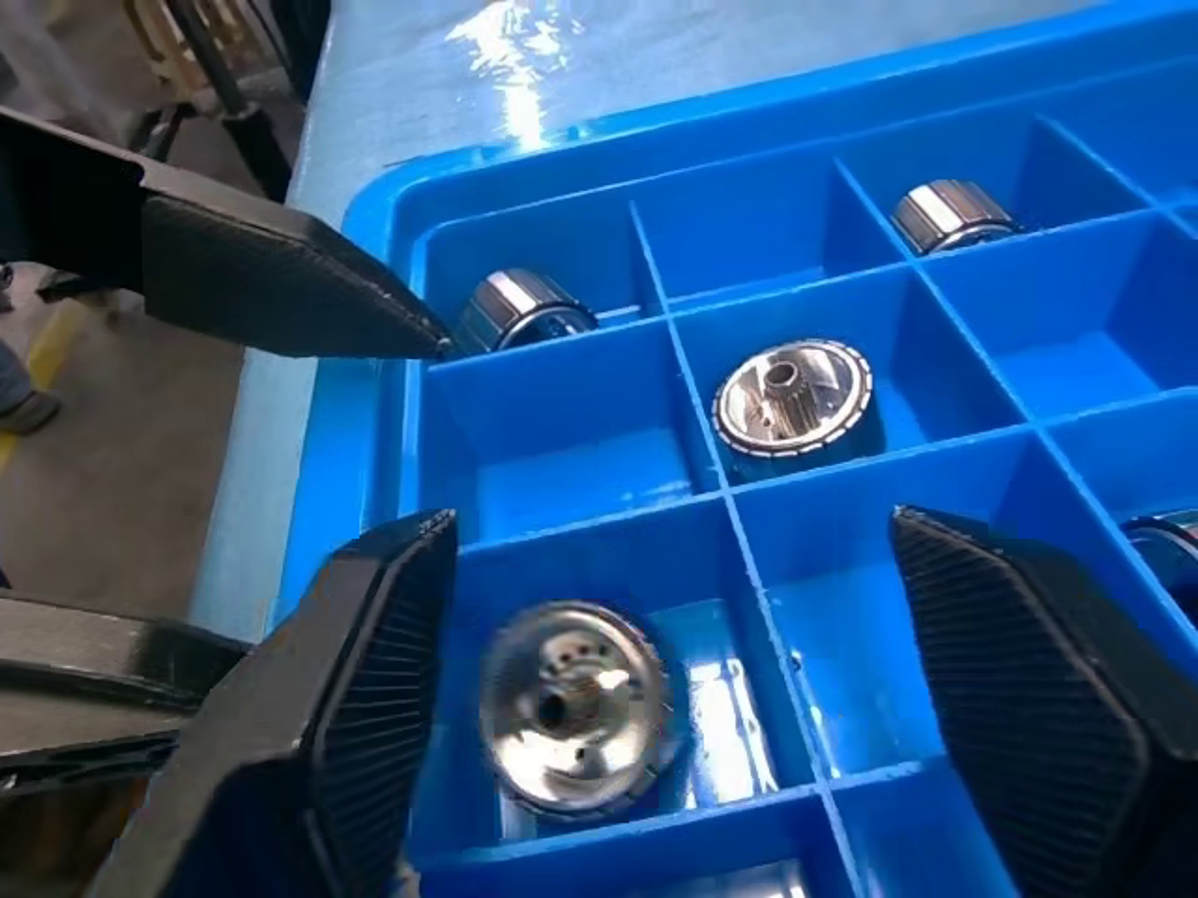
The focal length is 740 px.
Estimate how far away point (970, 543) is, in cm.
8.4
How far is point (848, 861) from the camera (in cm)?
9.3
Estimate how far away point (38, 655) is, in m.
0.087
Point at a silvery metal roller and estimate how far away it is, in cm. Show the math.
Location: (517, 307)
Edge pixels: (460, 320), (569, 295)
Apparent size = √((569 - 460)² + (320 - 295)²) = 112 px
Real size ≈ 2.8 cm
Depth = focal length · real size / apparent size = 740 · 2.8 / 112 = 18.5 cm
